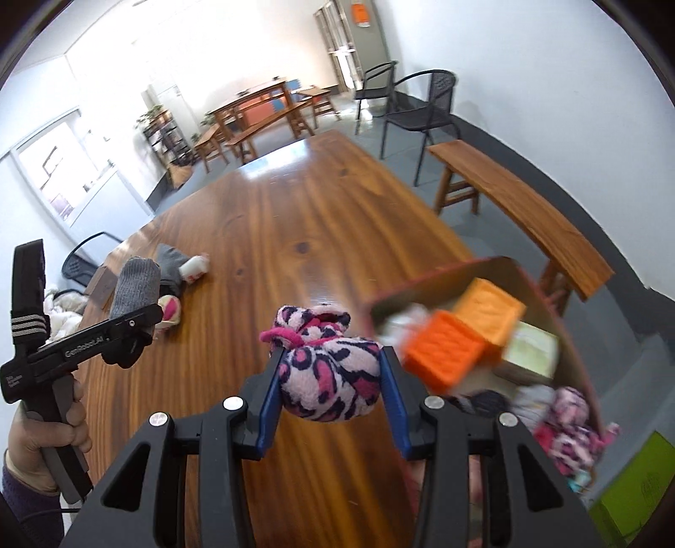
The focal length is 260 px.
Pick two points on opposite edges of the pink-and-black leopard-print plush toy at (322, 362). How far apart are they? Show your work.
Actual span ≈ 4.3 cm
Edges: (279, 365), (377, 360)
Apparent span = sqrt((377 - 279)^2 + (365 - 360)^2) = 98 px
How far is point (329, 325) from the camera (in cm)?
13.5
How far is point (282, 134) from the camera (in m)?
2.85
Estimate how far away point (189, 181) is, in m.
2.93
